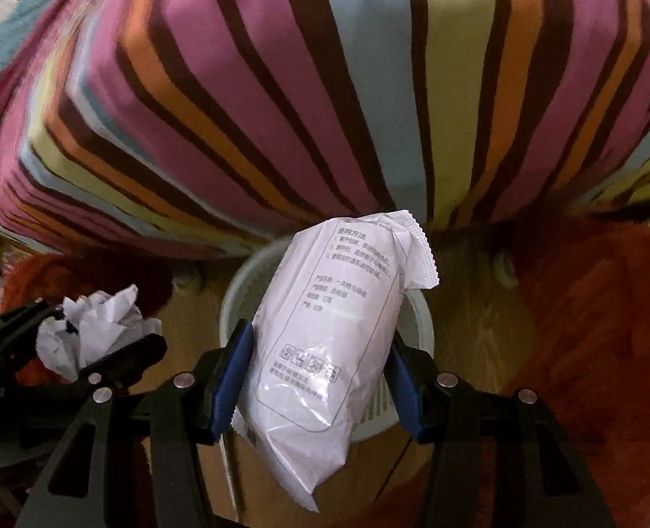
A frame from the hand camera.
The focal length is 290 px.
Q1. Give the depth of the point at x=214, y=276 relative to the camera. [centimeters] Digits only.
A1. 60.6

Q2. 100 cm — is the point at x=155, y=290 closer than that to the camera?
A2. yes

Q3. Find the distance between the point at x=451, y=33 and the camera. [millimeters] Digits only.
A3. 82

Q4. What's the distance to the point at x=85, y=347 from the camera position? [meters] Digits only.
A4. 0.104

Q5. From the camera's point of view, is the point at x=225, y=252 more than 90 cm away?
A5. no

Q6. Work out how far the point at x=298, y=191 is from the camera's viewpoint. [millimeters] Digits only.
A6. 222

